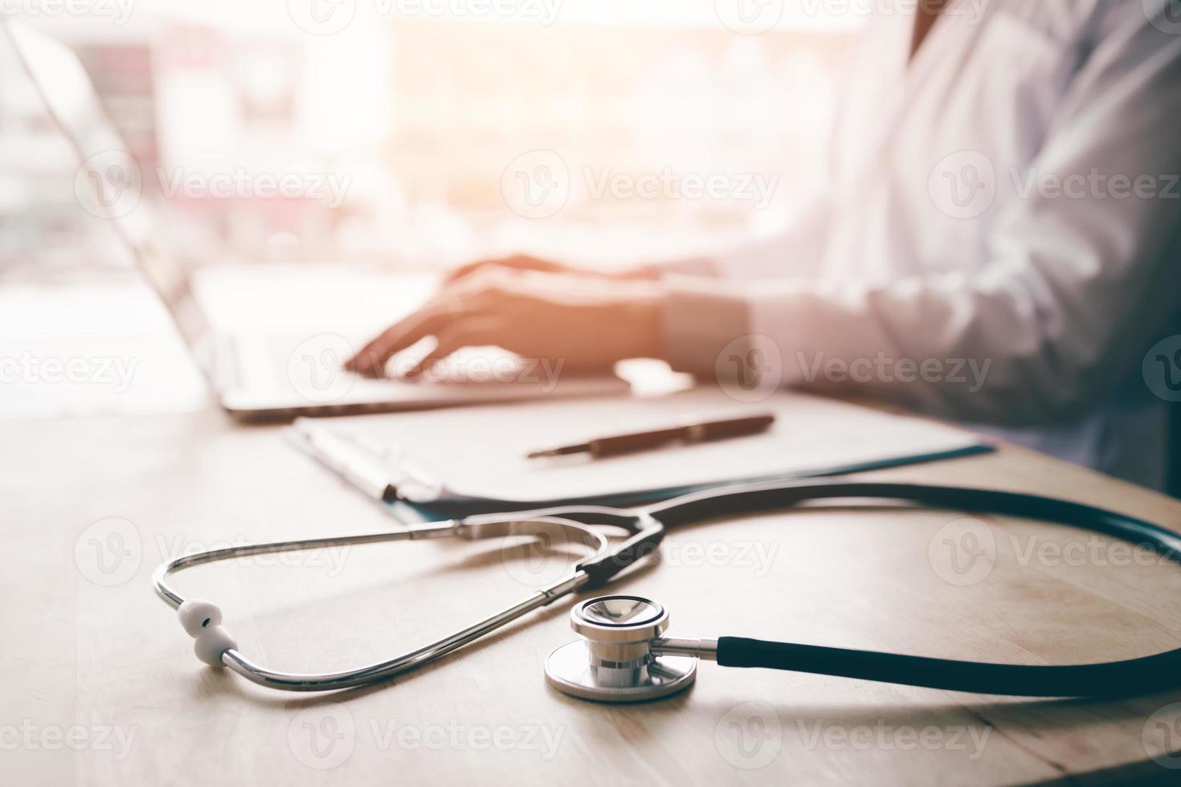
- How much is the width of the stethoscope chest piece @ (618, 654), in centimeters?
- 4.5 cm
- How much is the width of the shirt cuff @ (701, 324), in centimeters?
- 6.3 cm
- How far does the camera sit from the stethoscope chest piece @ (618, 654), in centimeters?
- 38.3 cm
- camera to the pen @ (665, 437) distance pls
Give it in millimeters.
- 615 mm
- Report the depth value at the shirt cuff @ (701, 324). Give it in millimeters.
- 796 mm
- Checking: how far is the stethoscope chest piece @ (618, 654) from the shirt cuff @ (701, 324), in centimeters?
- 43.6 cm
